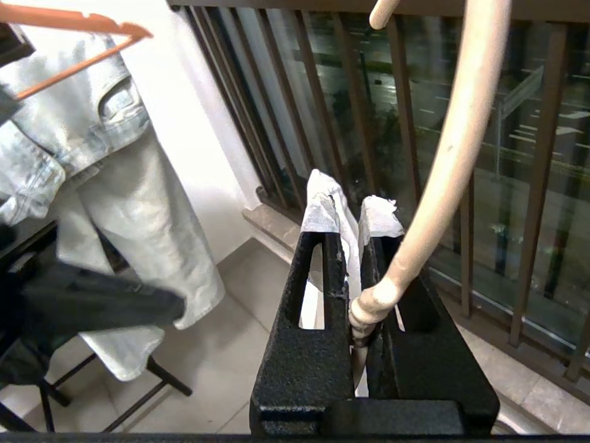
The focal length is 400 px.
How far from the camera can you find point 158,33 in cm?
119.7

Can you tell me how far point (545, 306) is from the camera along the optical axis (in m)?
0.807

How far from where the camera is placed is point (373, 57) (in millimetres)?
723

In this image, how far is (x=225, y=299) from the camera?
5.872 feet

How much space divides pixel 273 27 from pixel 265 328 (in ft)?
3.689

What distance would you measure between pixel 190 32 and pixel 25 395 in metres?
1.469

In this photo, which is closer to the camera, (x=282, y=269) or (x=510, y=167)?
(x=510, y=167)

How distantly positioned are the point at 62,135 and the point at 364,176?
0.654m

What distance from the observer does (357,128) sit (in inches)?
34.56

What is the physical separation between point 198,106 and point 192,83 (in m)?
0.081

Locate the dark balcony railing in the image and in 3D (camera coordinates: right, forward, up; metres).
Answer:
(539, 184), at (0.391, 0.613, 0.060)

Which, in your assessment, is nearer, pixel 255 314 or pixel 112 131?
pixel 112 131

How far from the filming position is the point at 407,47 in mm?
647

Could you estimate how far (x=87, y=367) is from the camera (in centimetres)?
176.8

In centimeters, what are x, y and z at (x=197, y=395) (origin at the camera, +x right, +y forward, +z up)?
(-36.4, 150.4, -65.4)

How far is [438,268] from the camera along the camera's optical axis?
1039 millimetres

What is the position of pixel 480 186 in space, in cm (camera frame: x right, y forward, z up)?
(35.1, 73.1, 6.7)

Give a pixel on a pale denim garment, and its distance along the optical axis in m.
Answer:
[104,184], 0.879 m
